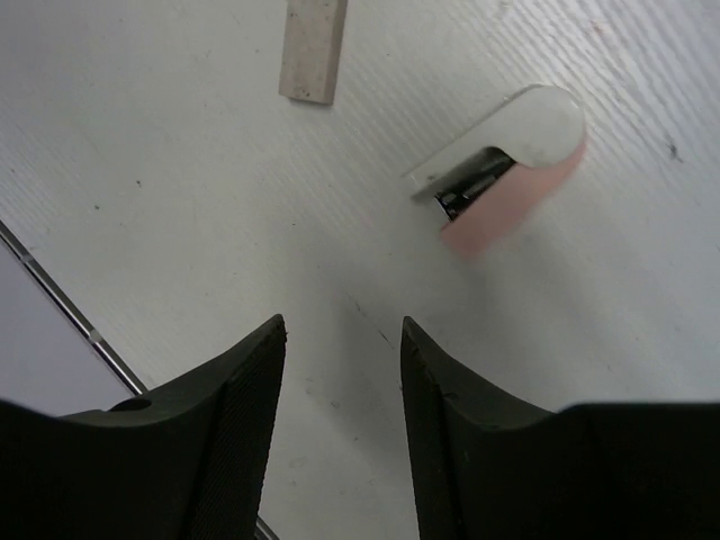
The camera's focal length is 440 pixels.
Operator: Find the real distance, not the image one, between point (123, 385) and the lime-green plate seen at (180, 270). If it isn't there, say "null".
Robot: null
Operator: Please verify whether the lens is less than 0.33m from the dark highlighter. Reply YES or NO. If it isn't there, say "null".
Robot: null
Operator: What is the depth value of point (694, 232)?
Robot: about 0.16m
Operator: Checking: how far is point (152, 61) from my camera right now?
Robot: about 0.20m
